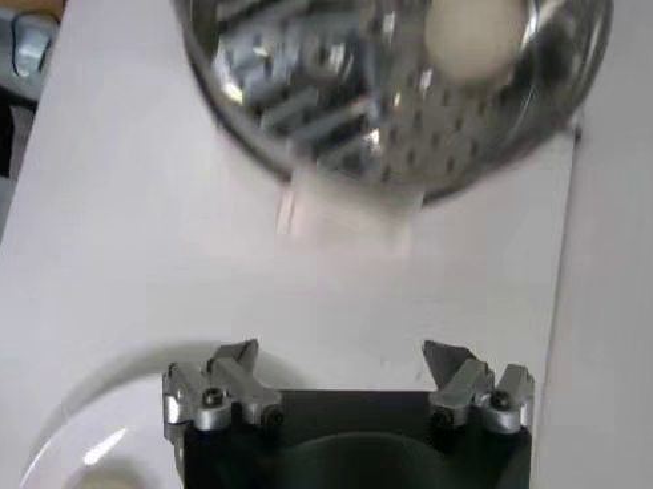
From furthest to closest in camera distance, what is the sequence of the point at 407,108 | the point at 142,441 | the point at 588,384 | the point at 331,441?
1. the point at 588,384
2. the point at 142,441
3. the point at 407,108
4. the point at 331,441

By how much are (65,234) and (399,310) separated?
1.165 feet

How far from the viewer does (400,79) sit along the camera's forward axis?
346mm

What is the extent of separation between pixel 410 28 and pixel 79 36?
0.35 m

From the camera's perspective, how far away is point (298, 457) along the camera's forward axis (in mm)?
127

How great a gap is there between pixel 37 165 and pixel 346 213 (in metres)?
0.35

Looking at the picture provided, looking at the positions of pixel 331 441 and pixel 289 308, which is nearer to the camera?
pixel 331 441

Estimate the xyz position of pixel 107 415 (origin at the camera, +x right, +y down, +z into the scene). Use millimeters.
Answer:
(-207, 161, 409)

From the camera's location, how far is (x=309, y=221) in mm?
282

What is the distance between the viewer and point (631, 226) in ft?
1.75

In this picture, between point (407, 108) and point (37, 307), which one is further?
point (37, 307)

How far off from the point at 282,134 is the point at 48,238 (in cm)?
28.0

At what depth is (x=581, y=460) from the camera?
495 millimetres

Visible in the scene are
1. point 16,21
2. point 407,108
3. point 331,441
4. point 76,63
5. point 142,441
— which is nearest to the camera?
point 331,441

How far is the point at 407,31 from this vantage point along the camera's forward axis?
34.9 cm

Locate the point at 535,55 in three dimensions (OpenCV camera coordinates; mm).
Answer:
(161, -146, 342)

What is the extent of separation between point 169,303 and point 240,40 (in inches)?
10.32

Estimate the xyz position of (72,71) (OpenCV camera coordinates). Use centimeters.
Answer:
(-26.6, -18.2, 45.8)

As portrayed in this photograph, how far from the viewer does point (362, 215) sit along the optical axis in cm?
28.6

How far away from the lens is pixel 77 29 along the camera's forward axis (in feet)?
1.52

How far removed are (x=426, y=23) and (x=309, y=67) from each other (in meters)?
0.10

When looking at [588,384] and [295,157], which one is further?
[588,384]

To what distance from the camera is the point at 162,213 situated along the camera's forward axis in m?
0.46
